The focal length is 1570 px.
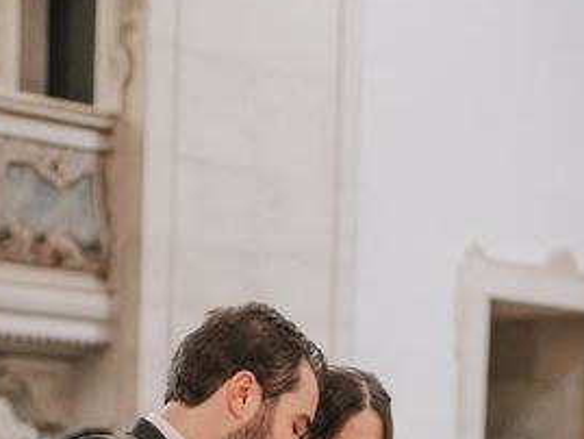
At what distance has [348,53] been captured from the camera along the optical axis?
308 inches

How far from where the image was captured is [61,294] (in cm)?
699

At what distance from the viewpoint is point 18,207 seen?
6.99m

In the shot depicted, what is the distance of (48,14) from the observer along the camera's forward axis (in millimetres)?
8146

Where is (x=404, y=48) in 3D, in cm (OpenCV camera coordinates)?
(58, -88, 808)

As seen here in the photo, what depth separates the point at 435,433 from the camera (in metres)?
8.12

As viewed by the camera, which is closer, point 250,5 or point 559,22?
point 250,5

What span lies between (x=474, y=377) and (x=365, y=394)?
19.3 feet

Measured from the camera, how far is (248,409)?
199cm

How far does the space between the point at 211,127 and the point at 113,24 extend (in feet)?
2.16

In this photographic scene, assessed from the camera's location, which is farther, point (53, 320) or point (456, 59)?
point (456, 59)

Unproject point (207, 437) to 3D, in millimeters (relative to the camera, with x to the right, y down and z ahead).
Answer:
(-108, 277, 2002)

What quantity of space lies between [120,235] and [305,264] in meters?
0.97

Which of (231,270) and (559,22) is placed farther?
(559,22)

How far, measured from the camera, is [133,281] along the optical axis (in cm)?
712

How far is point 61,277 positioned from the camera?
703 cm

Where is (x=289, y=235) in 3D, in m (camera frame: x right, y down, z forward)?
(-0.01, 0.08, 7.60)

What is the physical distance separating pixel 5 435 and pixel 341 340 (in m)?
1.77

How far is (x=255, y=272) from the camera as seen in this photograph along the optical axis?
749 cm

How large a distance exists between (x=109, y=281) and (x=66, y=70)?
1.41 m

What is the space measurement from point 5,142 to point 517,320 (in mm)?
3941
